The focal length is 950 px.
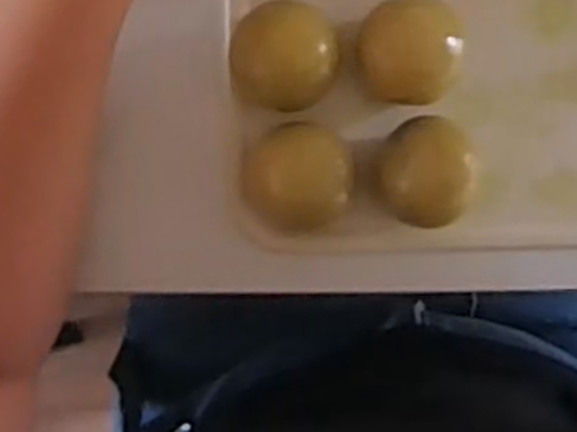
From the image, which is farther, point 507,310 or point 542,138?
point 507,310

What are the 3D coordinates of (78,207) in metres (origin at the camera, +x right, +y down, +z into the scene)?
(-0.090, -0.004, 0.405)

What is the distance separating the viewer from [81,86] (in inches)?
14.94

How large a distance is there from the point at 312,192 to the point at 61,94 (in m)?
0.11

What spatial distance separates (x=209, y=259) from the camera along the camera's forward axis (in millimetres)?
480

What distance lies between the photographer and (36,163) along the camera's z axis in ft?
1.24

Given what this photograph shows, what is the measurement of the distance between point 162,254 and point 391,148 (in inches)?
5.15

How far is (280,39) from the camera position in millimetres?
408

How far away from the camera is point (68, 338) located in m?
1.15

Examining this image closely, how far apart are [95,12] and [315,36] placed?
0.10m

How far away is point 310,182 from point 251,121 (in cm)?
4.7

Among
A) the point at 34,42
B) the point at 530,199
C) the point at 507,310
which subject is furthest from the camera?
the point at 507,310

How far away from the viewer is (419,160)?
1.353ft

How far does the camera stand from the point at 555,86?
44.1cm

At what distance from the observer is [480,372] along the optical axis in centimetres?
55.2

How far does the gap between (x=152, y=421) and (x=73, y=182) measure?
23.1 cm

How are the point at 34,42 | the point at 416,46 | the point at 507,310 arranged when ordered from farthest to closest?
the point at 507,310 > the point at 416,46 > the point at 34,42

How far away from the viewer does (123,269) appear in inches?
18.33

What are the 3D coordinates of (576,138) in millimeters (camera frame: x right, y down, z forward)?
(134, -36, 445)

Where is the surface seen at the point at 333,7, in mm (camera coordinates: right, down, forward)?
(21, -96, 442)

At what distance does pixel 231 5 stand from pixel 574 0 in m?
0.16

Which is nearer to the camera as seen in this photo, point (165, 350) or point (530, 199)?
point (530, 199)

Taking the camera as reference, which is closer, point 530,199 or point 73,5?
point 73,5
